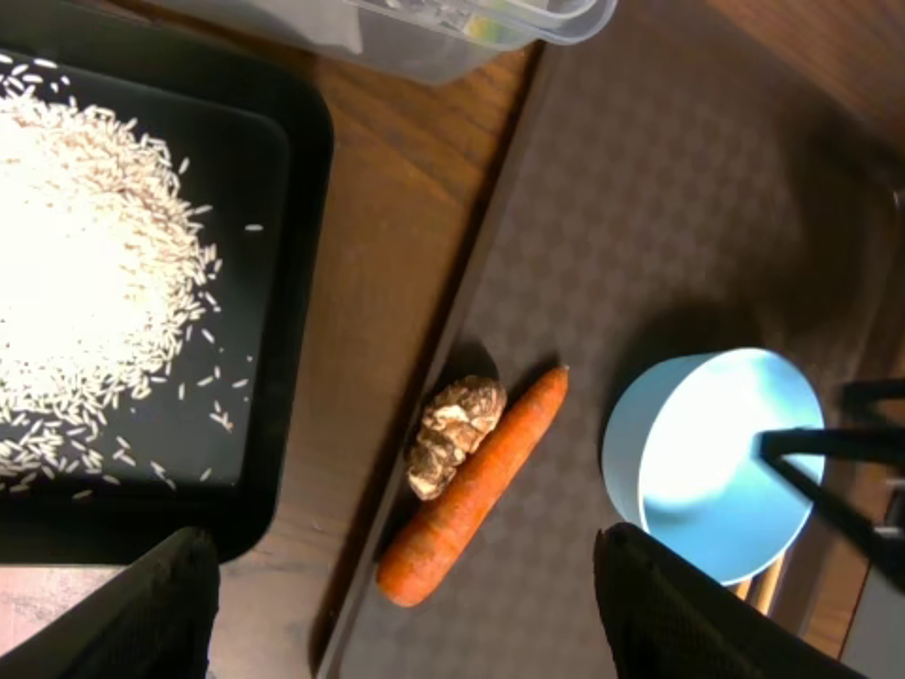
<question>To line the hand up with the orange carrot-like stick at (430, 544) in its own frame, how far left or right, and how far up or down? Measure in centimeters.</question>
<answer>It's 1.1 cm right and 12.6 cm down in the gripper's frame.</answer>
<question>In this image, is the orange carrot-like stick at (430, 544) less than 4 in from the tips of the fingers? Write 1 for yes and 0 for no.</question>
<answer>0</answer>
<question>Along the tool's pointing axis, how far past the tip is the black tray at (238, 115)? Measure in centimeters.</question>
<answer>Approximately 19.4 cm.</answer>
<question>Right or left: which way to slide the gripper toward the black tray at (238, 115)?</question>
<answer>For the black tray at (238, 115), it's left.</answer>
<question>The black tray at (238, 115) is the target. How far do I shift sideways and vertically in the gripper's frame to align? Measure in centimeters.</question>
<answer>In gripper coordinates, pointing the fingers straight at the black tray at (238, 115) calls for a shift of 6.9 cm left and 4.5 cm up.</answer>
